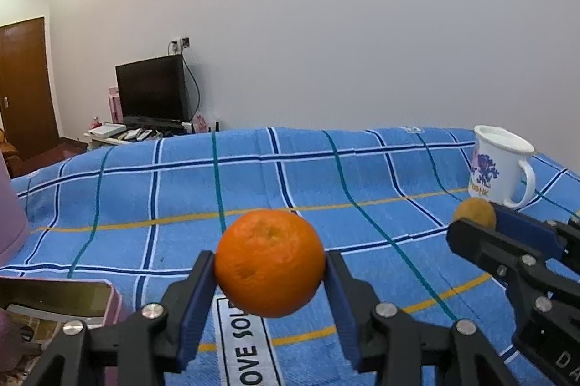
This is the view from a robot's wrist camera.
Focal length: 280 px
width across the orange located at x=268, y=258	4.4 cm.
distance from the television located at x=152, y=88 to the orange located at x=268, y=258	194.3 cm.
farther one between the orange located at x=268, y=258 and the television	The television.
